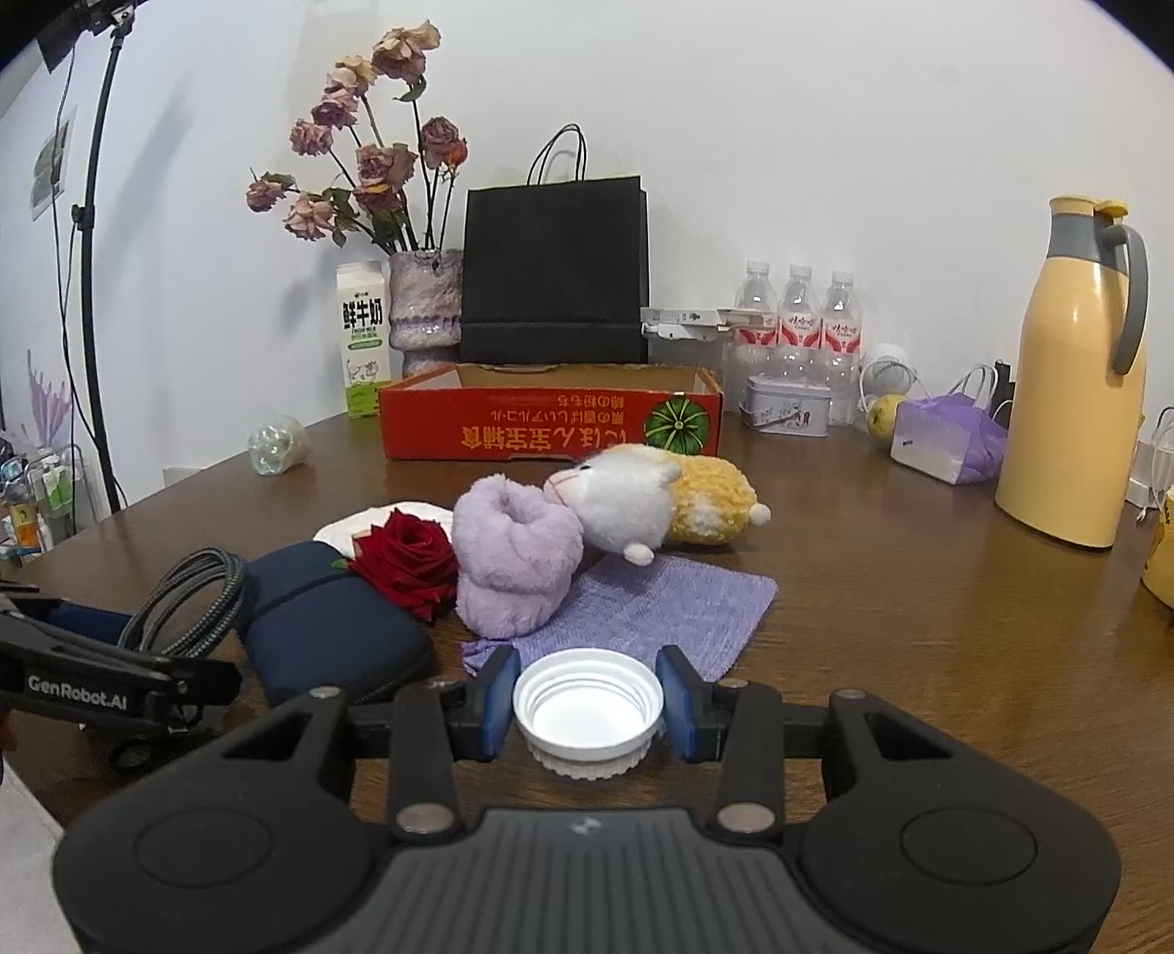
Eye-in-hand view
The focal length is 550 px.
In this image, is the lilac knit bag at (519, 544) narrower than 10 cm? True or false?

True

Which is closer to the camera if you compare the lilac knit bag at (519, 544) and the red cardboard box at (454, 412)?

The lilac knit bag

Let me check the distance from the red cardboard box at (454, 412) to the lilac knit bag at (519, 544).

31.0 cm

